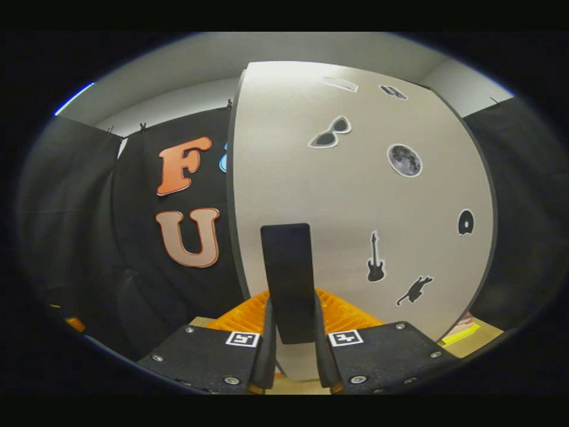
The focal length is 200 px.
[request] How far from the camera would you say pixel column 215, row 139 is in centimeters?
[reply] Somewhere near 82.5 cm.
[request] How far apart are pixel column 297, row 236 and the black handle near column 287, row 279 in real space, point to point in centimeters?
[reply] Approximately 3.6 cm.
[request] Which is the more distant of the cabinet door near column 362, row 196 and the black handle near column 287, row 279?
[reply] The farther one is the cabinet door.
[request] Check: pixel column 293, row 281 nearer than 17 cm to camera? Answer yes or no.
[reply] Yes
